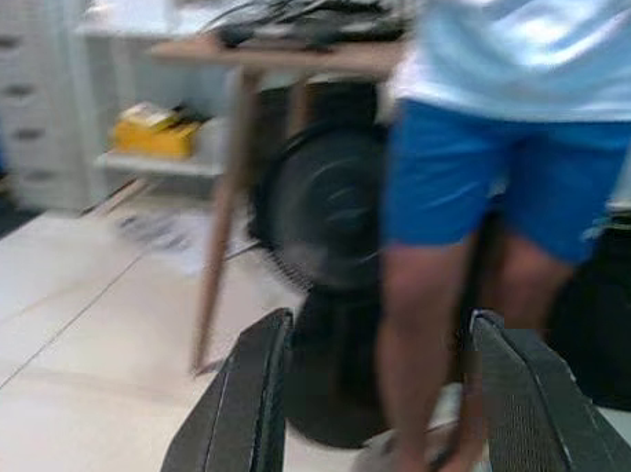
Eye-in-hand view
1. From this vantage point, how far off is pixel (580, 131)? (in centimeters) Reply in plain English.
From the lens, pixel (580, 131) is about 66.0cm away.
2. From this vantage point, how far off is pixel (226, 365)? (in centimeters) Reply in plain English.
From the lens, pixel (226, 365) is about 9.4cm away.
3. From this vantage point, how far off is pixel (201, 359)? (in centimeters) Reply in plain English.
From the lens, pixel (201, 359) is about 121.3cm away.
